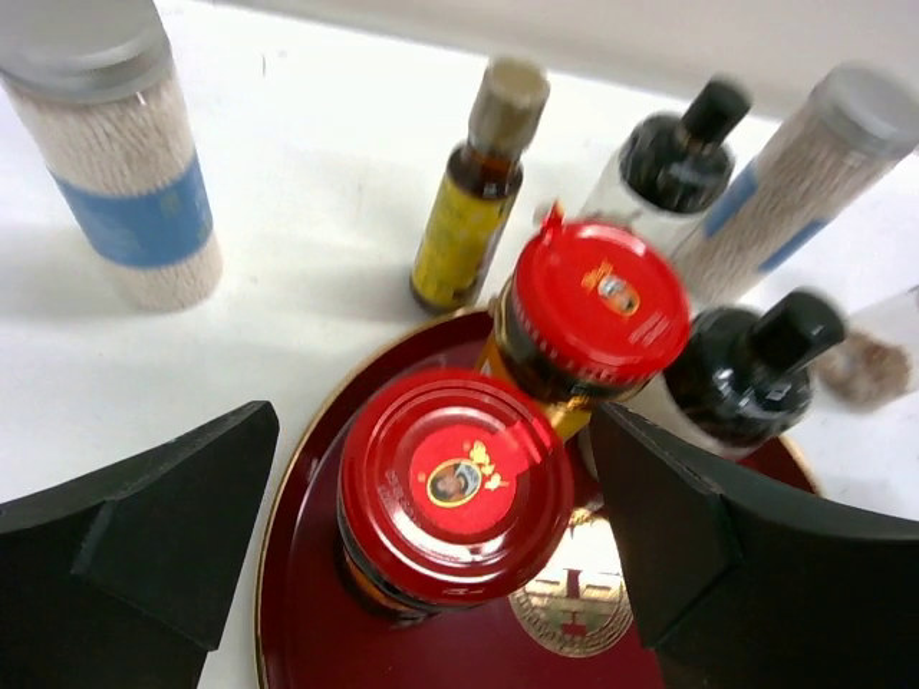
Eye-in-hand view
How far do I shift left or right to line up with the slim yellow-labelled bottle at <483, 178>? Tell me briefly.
Approximately 20 millimeters to the right.
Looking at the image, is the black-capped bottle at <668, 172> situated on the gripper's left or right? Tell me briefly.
The black-capped bottle at <668, 172>? right.
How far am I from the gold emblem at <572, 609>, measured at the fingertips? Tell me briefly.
About 178 millimeters straight-line.
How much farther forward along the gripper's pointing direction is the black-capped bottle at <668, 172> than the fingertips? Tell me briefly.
About 170 millimeters.
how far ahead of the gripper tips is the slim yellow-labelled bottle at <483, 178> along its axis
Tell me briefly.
138 millimeters.
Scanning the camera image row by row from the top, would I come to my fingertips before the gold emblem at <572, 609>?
Yes.
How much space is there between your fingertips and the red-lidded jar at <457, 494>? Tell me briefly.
Close to 23 millimeters.
